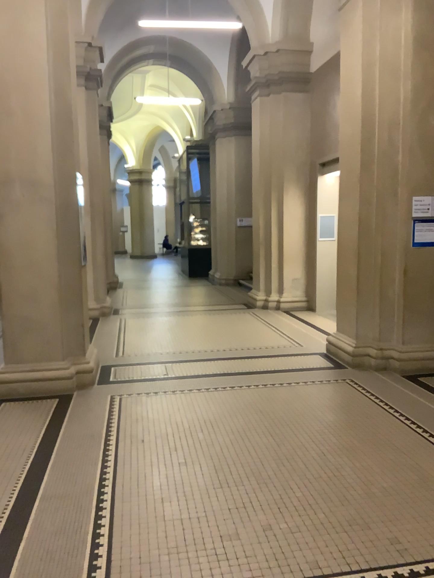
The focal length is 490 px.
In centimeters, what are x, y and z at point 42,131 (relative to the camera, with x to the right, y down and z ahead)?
(-155, -136, 435)

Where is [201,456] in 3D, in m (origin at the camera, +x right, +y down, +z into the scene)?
(-0.10, 1.16, 3.24)

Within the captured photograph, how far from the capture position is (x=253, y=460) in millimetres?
3182

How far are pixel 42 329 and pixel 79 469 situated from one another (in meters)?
1.84

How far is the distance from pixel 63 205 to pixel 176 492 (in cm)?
291

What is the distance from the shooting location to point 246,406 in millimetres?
4129

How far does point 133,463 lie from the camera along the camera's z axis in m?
3.15

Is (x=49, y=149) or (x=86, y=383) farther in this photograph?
(x=86, y=383)

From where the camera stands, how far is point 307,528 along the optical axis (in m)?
2.45

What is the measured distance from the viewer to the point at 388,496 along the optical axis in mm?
2734

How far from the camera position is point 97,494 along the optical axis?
278 cm

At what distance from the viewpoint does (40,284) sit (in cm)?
452

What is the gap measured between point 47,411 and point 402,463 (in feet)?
9.20

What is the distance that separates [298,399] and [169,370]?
4.61 ft

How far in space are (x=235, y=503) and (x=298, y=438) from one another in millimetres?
971

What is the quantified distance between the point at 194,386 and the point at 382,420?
1736 mm

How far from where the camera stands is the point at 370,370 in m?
4.92

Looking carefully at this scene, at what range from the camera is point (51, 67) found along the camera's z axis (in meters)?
4.38

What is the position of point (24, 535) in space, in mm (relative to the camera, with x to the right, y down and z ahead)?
(-957, 1265, 2426)
